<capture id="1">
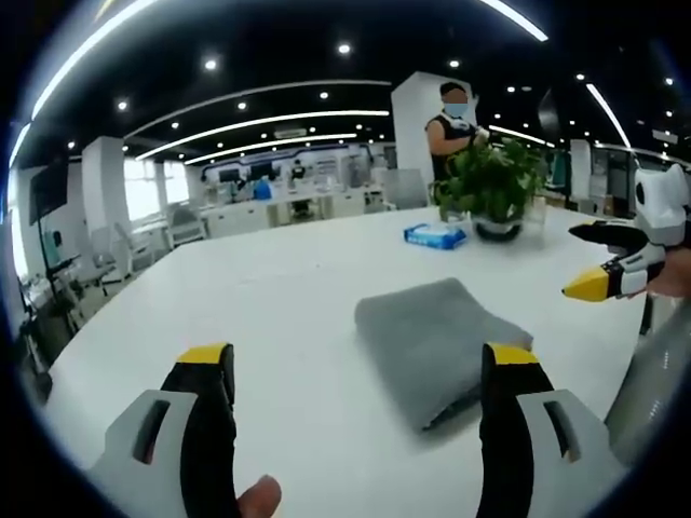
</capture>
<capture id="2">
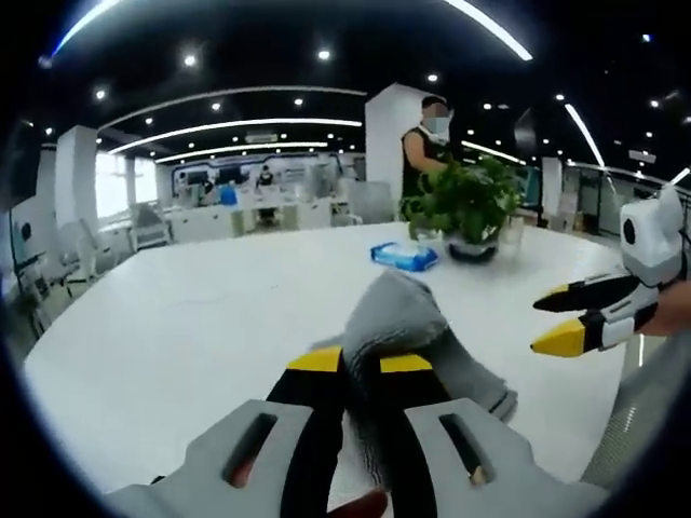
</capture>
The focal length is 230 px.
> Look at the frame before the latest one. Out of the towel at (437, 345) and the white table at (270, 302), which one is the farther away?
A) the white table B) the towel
A)
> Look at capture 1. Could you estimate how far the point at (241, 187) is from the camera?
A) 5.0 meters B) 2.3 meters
A)
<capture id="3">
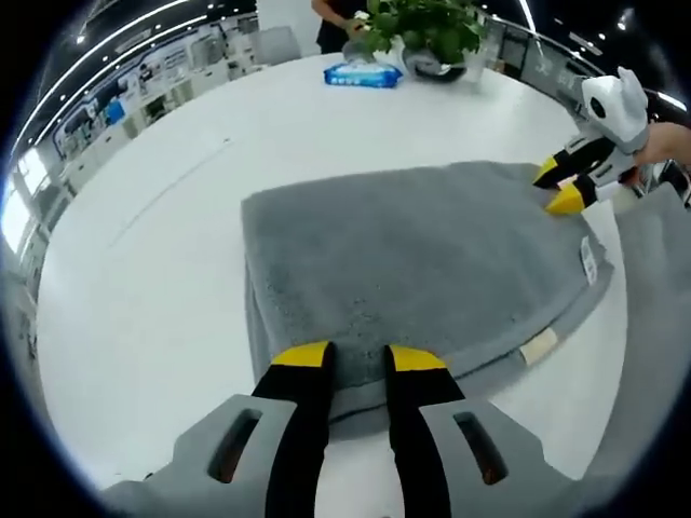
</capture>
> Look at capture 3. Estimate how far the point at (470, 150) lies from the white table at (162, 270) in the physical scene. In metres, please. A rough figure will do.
0.4 meters
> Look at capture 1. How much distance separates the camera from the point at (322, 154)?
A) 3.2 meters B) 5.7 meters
B)
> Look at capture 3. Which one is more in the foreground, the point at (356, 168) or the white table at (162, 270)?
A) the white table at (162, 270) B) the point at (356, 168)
A)
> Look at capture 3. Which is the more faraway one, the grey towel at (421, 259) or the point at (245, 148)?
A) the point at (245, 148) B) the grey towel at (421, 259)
A)
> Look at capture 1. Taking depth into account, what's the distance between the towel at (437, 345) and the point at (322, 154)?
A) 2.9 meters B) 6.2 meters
B)
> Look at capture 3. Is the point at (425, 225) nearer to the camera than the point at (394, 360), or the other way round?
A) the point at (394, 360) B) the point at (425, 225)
A)
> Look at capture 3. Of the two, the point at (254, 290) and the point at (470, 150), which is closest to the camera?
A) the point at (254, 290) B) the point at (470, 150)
A)
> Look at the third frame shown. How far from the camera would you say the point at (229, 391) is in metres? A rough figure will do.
0.1 meters
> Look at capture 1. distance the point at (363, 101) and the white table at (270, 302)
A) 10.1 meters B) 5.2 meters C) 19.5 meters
B)
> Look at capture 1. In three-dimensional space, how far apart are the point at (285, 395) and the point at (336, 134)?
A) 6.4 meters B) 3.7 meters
A)
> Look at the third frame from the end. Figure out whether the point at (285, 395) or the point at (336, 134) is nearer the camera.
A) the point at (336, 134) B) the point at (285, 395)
B)
